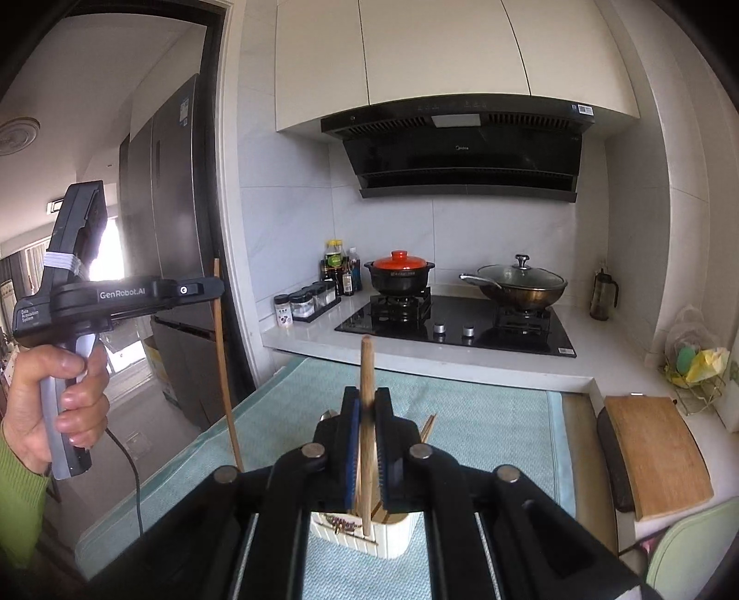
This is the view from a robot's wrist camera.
Q1. Tell me the distance from the viewpoint to the surface at 589,311.
[A] 19.2 centimetres
[B] 90.4 centimetres
[C] 196.1 centimetres
[D] 41.7 centimetres
A1. [B]

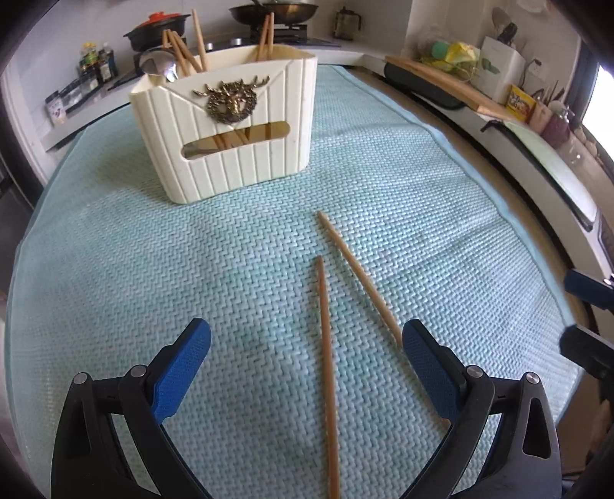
Q2. Tell me the distance from the viewpoint to the surface at 355,150.
[A] 28.0 centimetres
[B] 41.9 centimetres
A2. [A]

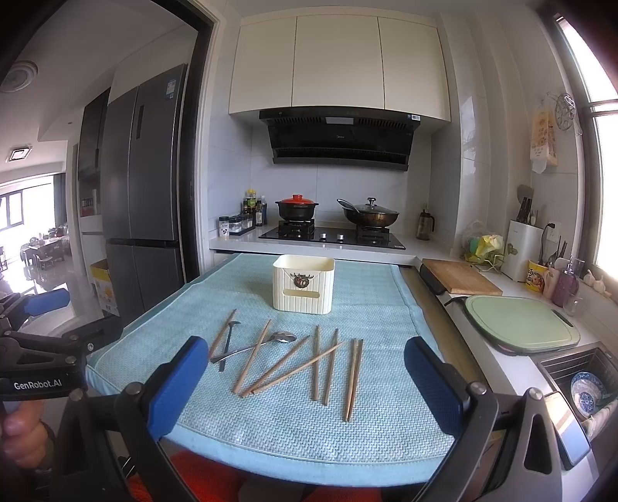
Q3. Tell me the distance from the viewpoint to the surface at 352,336.
[A] 27.6 centimetres
[B] 54.1 centimetres
A3. [B]

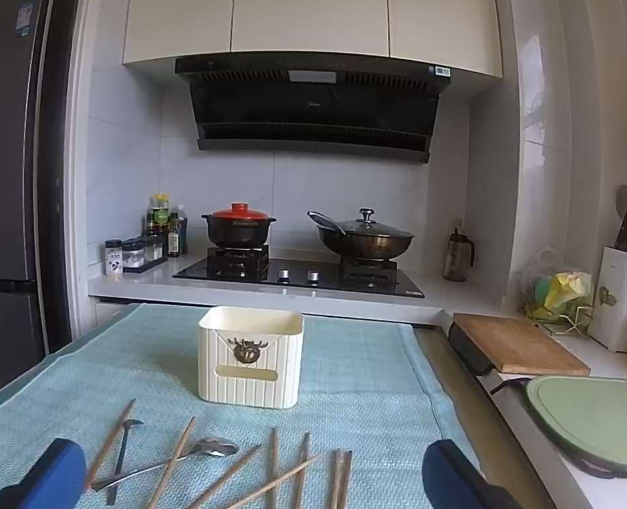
Q4. Tell me the distance from the viewpoint to the surface at 92,392.
[A] 88.8 centimetres
[B] 58.0 centimetres
[C] 37.9 centimetres
[D] 135.8 centimetres
A4. [B]

